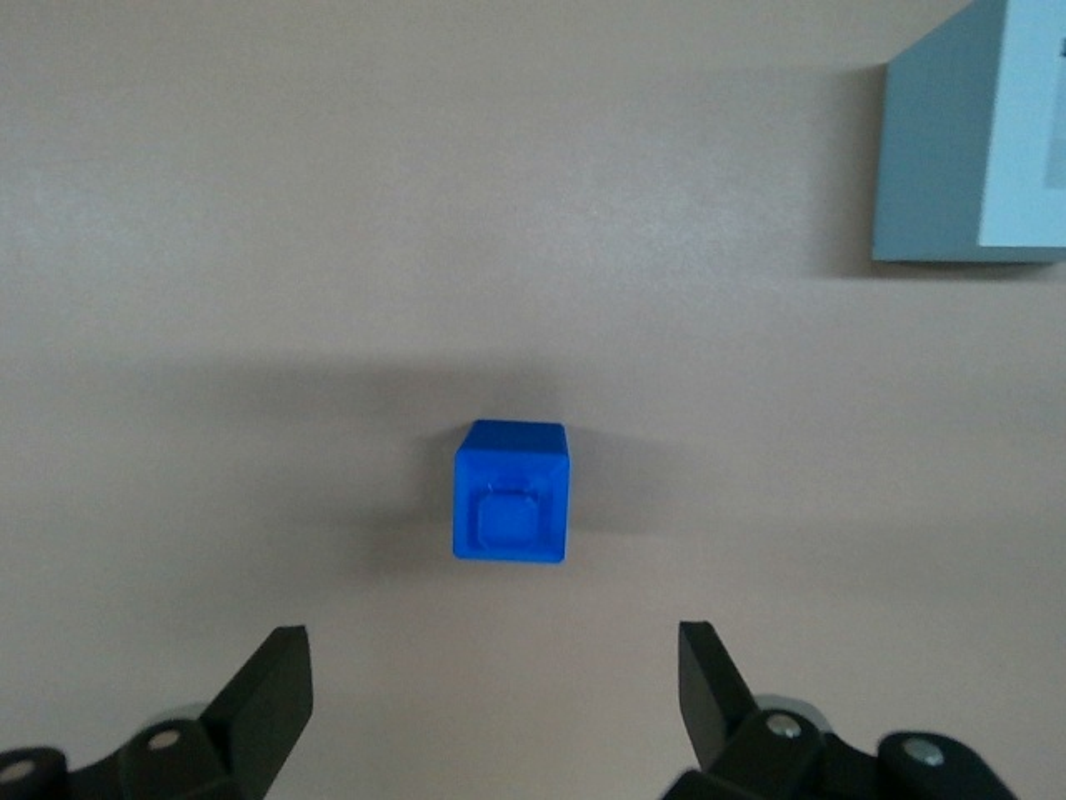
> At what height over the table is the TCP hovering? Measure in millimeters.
165
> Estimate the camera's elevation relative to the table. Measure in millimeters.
311
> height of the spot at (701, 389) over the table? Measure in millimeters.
0
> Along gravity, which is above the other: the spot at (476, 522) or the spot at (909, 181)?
spot at (476, 522)
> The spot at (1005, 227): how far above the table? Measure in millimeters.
77
